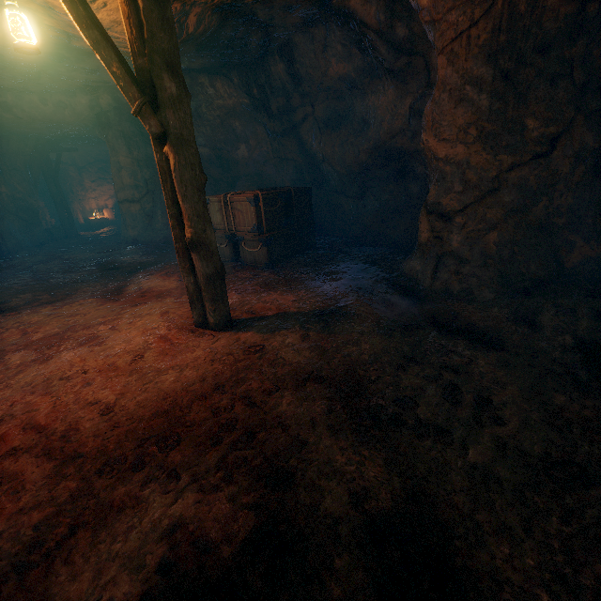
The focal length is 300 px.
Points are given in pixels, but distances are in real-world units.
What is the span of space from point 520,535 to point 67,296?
320 inches

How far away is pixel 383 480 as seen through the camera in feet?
6.81

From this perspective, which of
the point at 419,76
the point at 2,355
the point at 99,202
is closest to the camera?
the point at 2,355

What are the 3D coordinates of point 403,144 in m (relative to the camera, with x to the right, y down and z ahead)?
(2.47, -3.76, 7.23)

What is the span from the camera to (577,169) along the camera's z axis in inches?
183

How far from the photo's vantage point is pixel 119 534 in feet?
6.21

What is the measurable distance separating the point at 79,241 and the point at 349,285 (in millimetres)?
14435

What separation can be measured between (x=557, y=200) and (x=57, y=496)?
7.12 m

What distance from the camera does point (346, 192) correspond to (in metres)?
9.73

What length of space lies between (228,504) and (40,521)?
1.31 metres

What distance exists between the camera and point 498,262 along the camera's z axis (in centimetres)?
446

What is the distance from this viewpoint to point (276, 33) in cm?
724

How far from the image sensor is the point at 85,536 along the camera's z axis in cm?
194

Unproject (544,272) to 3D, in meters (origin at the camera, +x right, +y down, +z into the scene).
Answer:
(3.58, -0.41, 4.42)

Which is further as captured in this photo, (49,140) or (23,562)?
(49,140)

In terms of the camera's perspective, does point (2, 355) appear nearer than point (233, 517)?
No

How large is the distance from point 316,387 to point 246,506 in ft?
4.35

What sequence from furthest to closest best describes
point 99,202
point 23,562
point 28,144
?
point 99,202
point 28,144
point 23,562

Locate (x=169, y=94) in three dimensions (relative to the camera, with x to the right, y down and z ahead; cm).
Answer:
(-143, -226, 329)

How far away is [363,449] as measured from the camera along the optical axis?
7.63 feet

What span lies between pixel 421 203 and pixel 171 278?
625 cm

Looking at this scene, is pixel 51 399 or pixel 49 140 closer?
pixel 51 399

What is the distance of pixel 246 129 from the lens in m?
10.7
